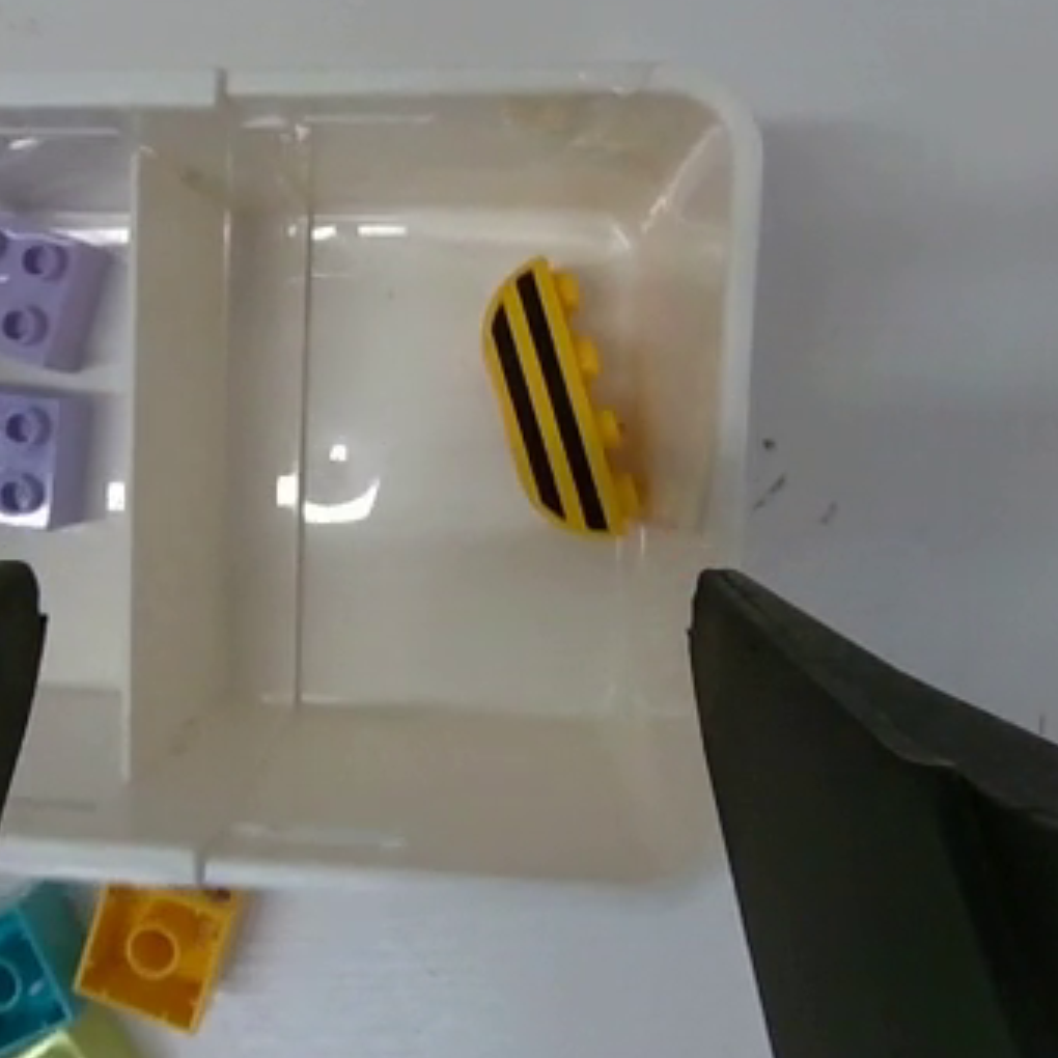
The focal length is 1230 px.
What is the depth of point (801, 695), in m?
0.11
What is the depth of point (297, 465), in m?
0.30
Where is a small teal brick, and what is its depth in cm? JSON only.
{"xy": [17, 963], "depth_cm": 29.5}
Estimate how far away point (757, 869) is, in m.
0.12
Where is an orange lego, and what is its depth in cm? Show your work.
Pixel: (154, 953)
Endpoints: (95, 921), (220, 967)
Apparent span = sqrt((220 - 95)^2 + (967 - 921)^2) = 133 px
Actual span ≈ 3.3 cm
Depth = focal length * actual span / apparent span = 1230 * 3.3 / 133 = 30.5 cm
